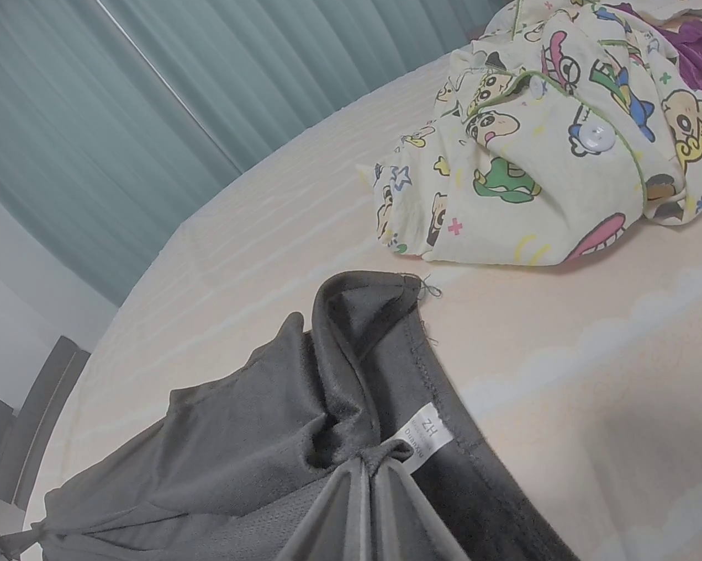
[INFO] point (489,67) depth (from camera): 202 mm
[INFO] Euclidean point (514,316)–point (201,216): 1111 mm
[INFO] foreground pick, point (421,340) vs point (201,216): Point (421,340)
[INFO] camera-to-point (349,222) distance: 279 mm
[INFO] Distance (point (349,222), point (172,110)): 1577 mm
[INFO] direct distance point (355,51)–point (421,340): 1488 mm
[INFO] viewer distance to point (172,110): 1244 mm
